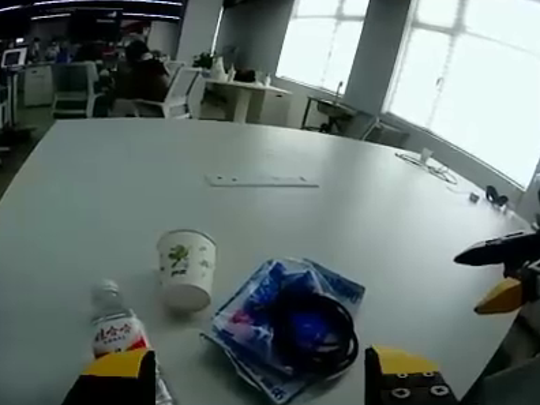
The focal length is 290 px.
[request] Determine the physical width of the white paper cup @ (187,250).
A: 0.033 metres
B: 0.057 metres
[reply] B
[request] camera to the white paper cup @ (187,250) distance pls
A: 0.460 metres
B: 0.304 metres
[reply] B
